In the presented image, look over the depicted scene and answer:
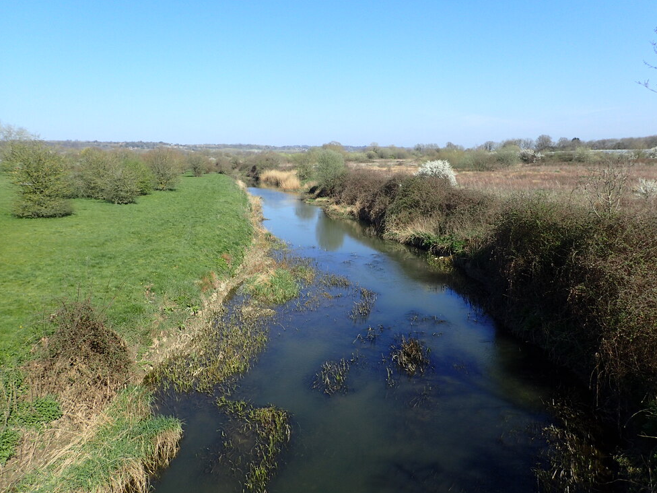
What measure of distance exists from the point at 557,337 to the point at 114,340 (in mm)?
10326

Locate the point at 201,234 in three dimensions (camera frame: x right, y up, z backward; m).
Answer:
(-5.84, 0.55, -17.67)

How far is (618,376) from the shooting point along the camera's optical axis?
7.26 metres

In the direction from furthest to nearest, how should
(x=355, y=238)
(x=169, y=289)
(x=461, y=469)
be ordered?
(x=355, y=238) → (x=169, y=289) → (x=461, y=469)

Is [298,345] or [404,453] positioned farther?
[298,345]

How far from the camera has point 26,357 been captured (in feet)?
24.1

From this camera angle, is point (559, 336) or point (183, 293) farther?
point (183, 293)

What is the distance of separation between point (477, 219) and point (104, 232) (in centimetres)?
1731

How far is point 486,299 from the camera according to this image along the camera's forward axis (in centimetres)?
1404

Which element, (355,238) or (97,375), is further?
(355,238)

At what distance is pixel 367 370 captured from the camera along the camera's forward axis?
31.7 ft

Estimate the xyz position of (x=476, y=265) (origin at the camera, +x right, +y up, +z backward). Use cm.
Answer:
(629, -78, -1630)

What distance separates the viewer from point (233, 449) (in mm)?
7036

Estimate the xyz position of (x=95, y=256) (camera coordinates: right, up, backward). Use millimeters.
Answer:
(-8069, -334, -13292)

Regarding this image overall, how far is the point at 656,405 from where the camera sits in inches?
246

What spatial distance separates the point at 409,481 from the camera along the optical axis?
639cm

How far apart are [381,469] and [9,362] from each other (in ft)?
23.1

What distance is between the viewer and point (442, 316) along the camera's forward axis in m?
12.9

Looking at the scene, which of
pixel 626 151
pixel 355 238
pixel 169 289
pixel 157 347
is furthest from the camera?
pixel 626 151

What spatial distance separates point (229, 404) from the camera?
826 centimetres

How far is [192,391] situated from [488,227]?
13514mm

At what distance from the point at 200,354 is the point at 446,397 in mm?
6239

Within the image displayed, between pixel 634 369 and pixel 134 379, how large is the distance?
9934mm
